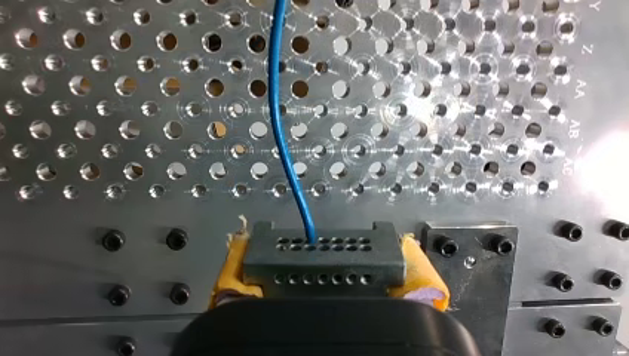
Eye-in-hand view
Is the connector near (327, 251) nearer to the point the photo was taken from than pixel (426, 208)? yes
does the camera sit more than 10 centimeters from the desk near (459, 111) yes
what depth is pixel (387, 174) at 23.0 centimeters
Estimate the camera's range to pixel (51, 138). 20.9 centimeters
Please tell me the depth of pixel (152, 97) as seen from the camera. 20.9 centimeters
